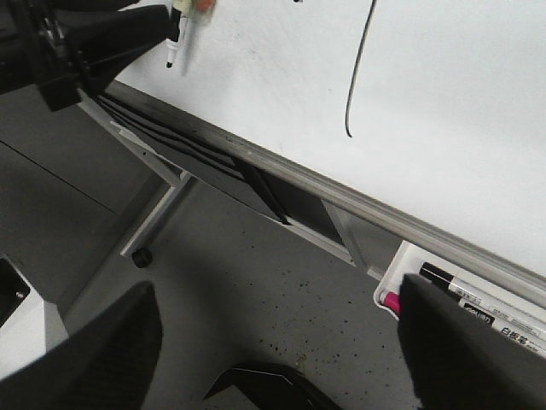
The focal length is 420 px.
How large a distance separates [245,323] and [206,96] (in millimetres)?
935

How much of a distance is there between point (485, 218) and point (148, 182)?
4.070 feet

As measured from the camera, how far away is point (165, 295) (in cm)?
133.3

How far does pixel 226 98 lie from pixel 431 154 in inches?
7.47

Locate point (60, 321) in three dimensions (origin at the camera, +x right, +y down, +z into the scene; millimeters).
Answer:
(-273, 159, 534)

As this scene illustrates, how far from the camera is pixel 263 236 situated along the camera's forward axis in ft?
4.31

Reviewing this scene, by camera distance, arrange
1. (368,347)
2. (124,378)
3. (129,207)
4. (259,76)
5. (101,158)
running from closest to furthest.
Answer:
1. (124,378)
2. (259,76)
3. (368,347)
4. (101,158)
5. (129,207)

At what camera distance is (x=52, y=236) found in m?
1.23

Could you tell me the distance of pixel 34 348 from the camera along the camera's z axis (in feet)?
1.63

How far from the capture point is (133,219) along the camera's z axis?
1414mm

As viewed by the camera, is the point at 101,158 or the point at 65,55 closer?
the point at 65,55

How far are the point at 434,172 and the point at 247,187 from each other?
42.4cm

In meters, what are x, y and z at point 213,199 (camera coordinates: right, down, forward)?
(-0.216, 0.011, 1.434)

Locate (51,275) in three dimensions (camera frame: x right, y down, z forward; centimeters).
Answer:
(-68.9, 24.3, 129.2)

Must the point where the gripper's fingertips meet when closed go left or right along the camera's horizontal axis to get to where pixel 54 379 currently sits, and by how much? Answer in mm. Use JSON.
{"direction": "left", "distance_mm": 38}

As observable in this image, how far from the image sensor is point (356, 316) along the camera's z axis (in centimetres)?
111.2

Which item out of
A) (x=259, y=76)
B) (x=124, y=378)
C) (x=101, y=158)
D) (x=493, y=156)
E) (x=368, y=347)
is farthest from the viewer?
(x=101, y=158)

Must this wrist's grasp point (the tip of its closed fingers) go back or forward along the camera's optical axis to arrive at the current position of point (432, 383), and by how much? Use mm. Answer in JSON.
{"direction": "back", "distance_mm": 24}

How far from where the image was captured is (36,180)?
1.11m

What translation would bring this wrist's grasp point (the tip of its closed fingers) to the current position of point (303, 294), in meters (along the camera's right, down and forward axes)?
(0.076, 0.247, 1.071)

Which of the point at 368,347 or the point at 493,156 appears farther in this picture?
the point at 368,347

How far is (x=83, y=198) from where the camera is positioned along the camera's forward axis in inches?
48.80

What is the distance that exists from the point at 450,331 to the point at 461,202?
0.21 metres

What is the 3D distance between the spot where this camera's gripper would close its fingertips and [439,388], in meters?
0.04

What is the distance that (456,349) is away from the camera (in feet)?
0.27

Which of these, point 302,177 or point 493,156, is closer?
point 493,156

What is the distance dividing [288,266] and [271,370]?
296 millimetres
